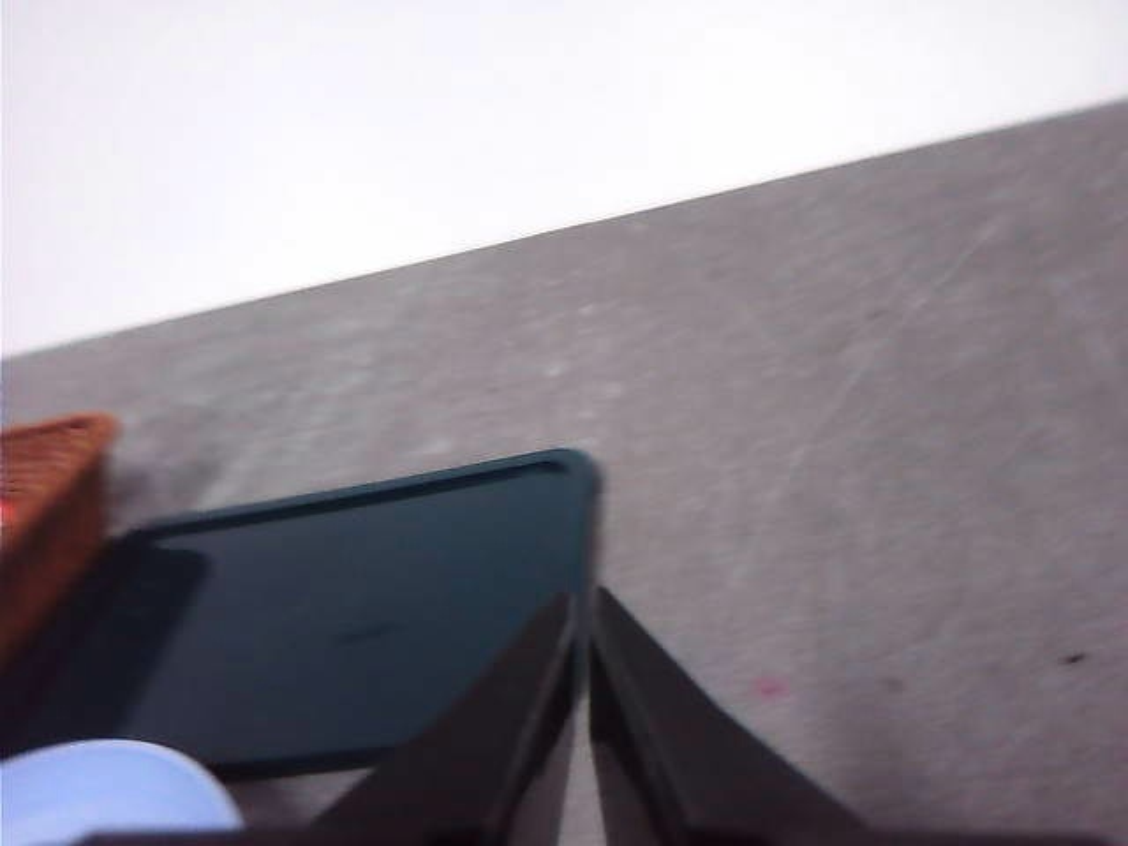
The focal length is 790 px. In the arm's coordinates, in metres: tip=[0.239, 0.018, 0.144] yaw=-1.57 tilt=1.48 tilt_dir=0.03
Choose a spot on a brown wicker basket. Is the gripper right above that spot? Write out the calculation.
Brown wicker basket: pixel (53, 533)
Going straight down, the gripper lands: below the picture
Offset right in the picture ≈ -0.288 m
Offset up in the picture ≈ 0.226 m
Picture right, in the arm's axes = (cos(yaw), sin(yaw)) = (cos(-1.57), sin(-1.57)) = (0.001, -1.000)
Picture up, in the arm's axes = (-sin(yaw), cos(yaw)) = (1.000, 0.001)
Move = offset right * picture right + offset up * picture up = -0.288 * (0.001, -1.000) + 0.226 * (1.000, 0.001) = (0.226, 0.288) m
New position = tip + move = (0.239, 0.018) + (0.226, 0.288) = (0.465, 0.306) m
Distance to move = sqrt(0.226^2 + 0.288^2) = 0.366 m
Lined up (within 0.02 m)? 0.366 >= 0.02, so no
